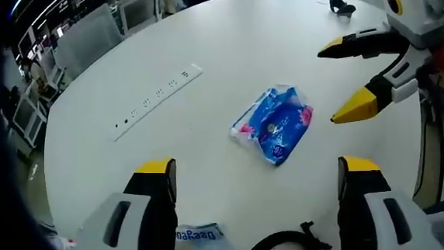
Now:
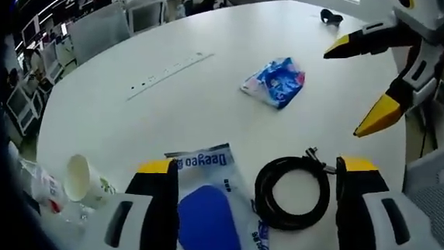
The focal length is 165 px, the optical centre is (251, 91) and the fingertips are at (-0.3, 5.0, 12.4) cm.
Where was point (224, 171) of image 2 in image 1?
[214, 244]
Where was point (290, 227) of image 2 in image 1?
out of view
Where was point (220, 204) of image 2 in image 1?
out of view
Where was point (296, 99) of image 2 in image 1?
[298, 147]
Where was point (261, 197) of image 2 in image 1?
out of view
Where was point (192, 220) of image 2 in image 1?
out of view
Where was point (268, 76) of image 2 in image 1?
[264, 119]
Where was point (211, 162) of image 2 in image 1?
[200, 237]
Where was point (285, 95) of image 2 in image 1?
[284, 147]
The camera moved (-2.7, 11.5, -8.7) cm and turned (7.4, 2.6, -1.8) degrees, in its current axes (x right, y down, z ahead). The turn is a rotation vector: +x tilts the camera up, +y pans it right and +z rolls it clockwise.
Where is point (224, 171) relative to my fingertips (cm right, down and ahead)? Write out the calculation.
In image 1: (214, 244)
Lens distortion: too large to triangulate
Estimated depth ≈ 20.0 cm
Right of the camera ≈ -3.6 cm
Down from the camera ≈ 10.7 cm
Offset = (right, down, depth) − fingertips = (-3.6, 10.7, 20.0) − (-0.3, 5.0, 12.4) = (-3.3, 5.7, 7.6) cm
Between the fingers? no
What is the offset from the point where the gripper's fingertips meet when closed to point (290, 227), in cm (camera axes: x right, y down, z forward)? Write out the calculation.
In image 1: out of view, so can't triangulate
Estimated depth ≈ 14.1 cm
Right of the camera ≈ 4.6 cm
Down from the camera ≈ 16.0 cm
Offset = (right, down, depth) − fingertips = (4.6, 16.0, 14.1) − (-0.3, 5.0, 12.4) = (4.9, 11.0, 1.7) cm
Between the fingers? no
